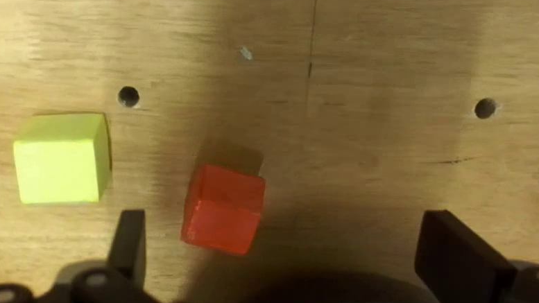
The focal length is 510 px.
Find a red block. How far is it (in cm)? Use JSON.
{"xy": [225, 210], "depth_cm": 20.7}
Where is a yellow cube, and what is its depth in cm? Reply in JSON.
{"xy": [58, 166], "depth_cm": 20.9}
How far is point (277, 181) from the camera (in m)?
0.24
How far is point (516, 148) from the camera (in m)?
0.23
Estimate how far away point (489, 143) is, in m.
0.23
